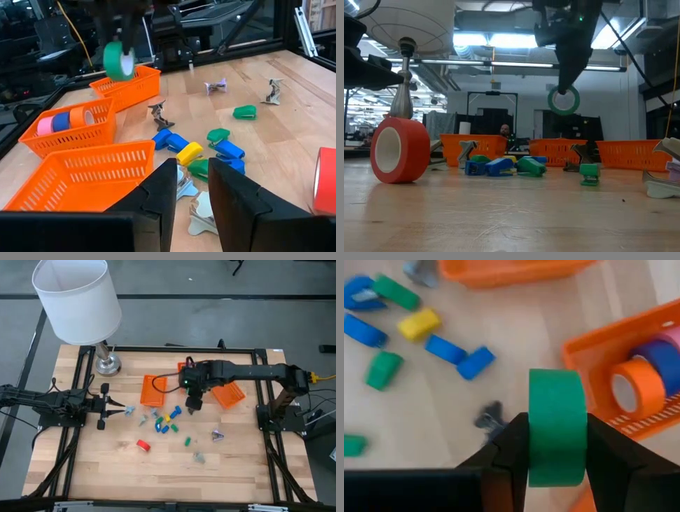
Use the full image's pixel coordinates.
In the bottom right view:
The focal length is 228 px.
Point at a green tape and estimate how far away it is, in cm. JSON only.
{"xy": [556, 426], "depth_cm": 9.2}
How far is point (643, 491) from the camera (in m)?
0.054
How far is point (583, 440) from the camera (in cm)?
9.2
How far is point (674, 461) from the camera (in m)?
0.286
